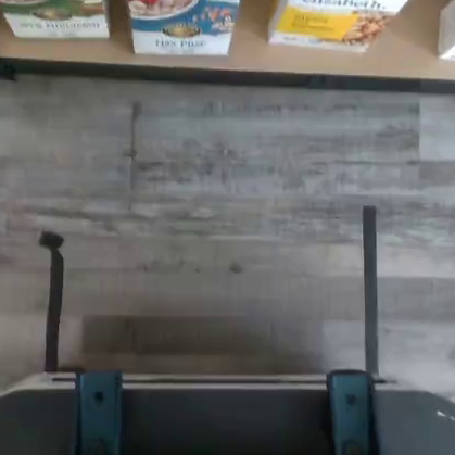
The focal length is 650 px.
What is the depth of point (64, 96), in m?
0.961
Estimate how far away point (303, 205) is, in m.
0.960
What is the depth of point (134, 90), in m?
0.962
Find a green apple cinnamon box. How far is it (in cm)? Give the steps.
Pixel: (37, 12)
Edge pixels: (3, 13), (106, 13)
Size in pixels = 106 − 3 = 103 px
True size ≈ 12.4 cm
Distance = focal length × true size / size in pixels = 650 × 12.4 / 103 = 78.3 cm
